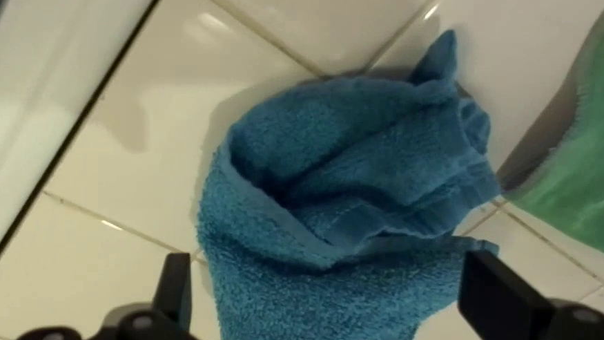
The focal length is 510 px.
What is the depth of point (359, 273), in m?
0.22
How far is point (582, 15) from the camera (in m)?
0.19
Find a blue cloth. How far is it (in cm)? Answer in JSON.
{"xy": [351, 174], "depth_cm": 20.8}
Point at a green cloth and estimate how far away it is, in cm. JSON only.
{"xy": [597, 190], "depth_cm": 24.2}
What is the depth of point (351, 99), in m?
0.20
